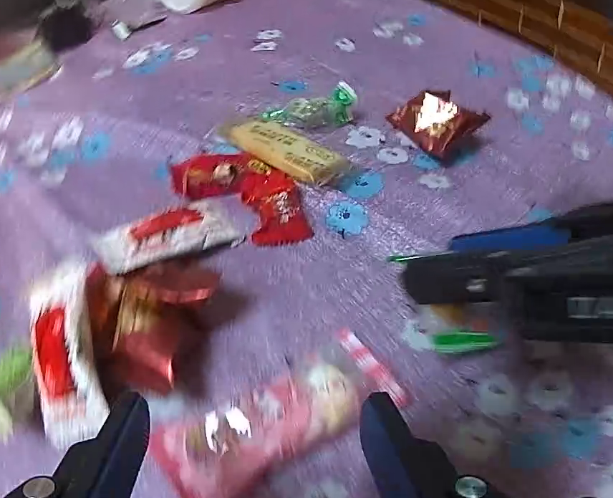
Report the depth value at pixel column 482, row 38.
about 39.3 centimeters
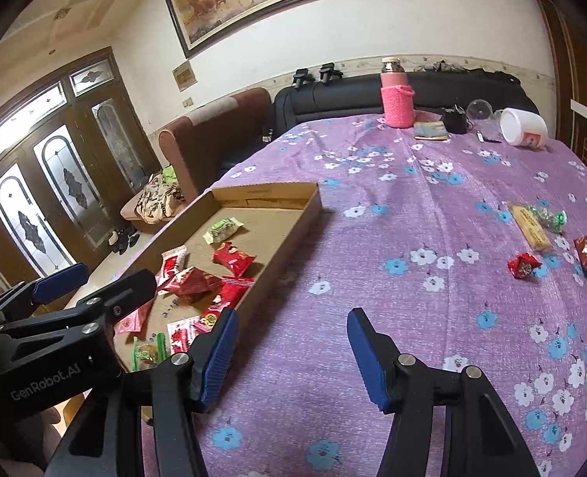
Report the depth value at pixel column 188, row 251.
about 32.5 centimeters
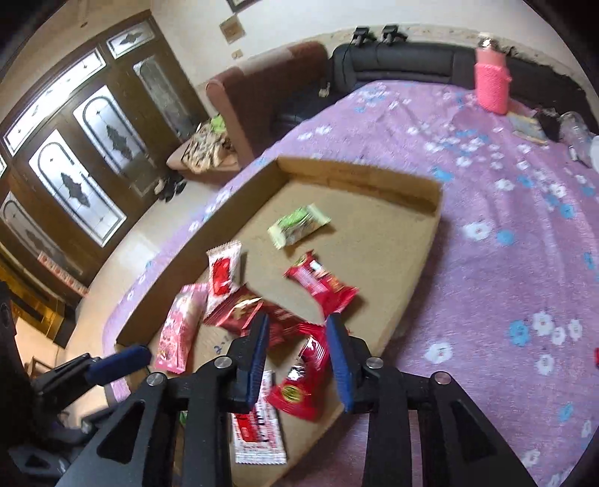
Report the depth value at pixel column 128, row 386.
about 14.1 centimeters
